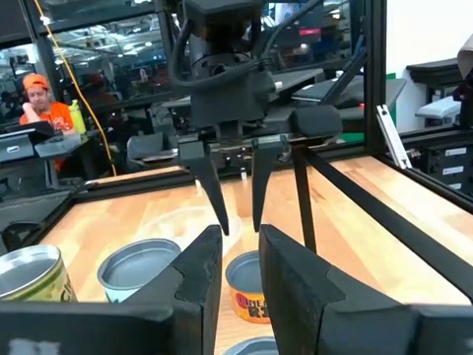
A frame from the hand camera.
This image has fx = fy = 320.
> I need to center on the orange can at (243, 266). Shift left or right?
Right.
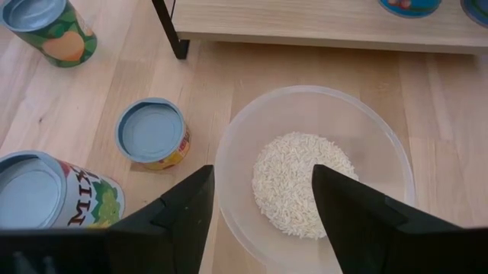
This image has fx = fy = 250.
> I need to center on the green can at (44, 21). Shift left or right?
Left.
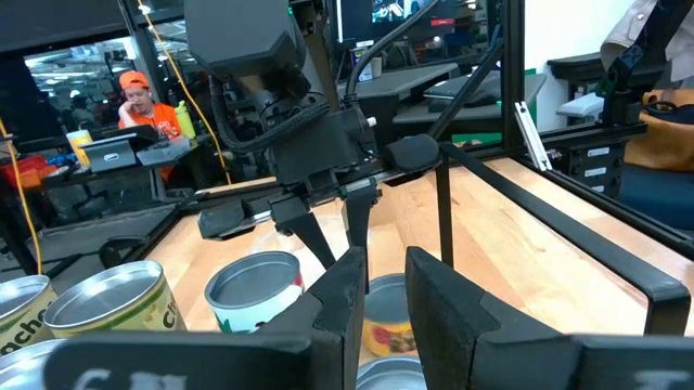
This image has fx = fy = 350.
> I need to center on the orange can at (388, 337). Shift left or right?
Right.
